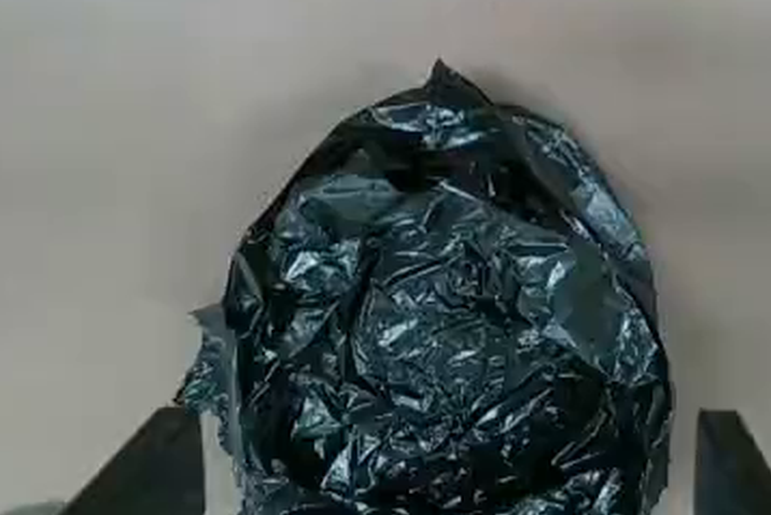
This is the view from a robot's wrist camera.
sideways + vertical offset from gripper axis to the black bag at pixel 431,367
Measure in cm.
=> Left: 4.6 centimeters, down: 15.5 centimeters.
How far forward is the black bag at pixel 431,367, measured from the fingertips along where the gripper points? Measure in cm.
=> 41.6 centimeters.
